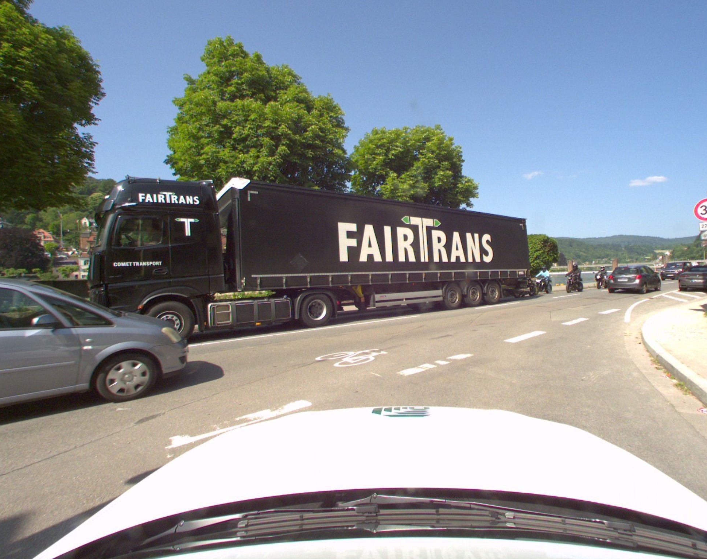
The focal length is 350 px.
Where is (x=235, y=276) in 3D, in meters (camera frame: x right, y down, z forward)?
(-3.04, -0.08, 9.83)

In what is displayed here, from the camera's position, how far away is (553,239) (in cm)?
2694

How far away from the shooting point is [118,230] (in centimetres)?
831

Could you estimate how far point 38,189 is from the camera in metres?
14.6

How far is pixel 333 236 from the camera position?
10842mm

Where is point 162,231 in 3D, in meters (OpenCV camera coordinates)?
(-4.38, -1.12, 8.84)

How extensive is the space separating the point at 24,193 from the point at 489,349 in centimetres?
1742

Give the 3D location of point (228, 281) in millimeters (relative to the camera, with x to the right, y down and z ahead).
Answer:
(-3336, 43, 10192)

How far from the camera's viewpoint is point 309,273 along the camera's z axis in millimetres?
10468

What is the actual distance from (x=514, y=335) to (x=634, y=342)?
2.28 meters

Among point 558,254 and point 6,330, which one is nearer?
point 6,330

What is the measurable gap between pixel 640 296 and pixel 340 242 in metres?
14.6

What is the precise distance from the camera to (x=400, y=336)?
8.32 metres

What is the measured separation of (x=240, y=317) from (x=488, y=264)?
33.8ft

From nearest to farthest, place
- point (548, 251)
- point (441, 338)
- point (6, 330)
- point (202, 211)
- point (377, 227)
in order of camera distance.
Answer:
point (6, 330)
point (441, 338)
point (202, 211)
point (377, 227)
point (548, 251)

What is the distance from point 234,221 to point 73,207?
10.6m

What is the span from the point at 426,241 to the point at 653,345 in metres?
8.24

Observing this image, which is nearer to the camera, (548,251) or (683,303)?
(683,303)

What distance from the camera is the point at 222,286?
9.18 m

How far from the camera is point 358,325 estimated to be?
33.3 feet

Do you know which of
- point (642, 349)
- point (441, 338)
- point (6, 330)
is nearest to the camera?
point (6, 330)

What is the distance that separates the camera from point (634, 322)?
852 cm
